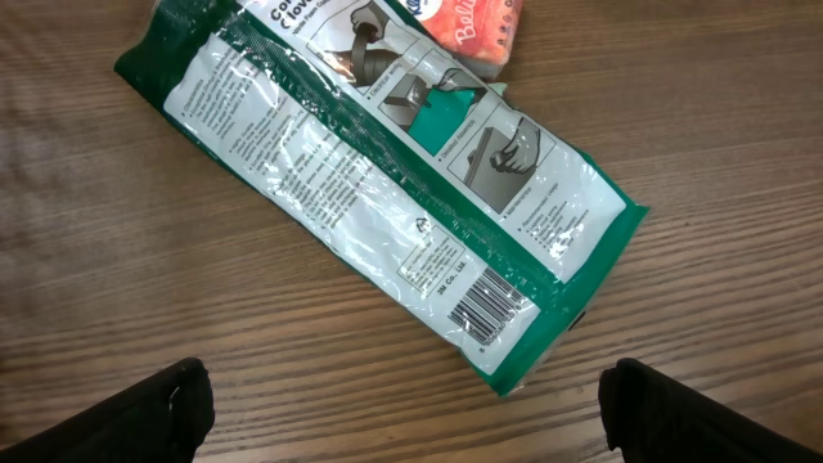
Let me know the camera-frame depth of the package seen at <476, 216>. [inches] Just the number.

8.8

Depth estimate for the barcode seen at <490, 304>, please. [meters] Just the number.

0.231

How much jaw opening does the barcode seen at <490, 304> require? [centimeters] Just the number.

3.5

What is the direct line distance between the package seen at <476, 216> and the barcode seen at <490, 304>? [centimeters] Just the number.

4.9

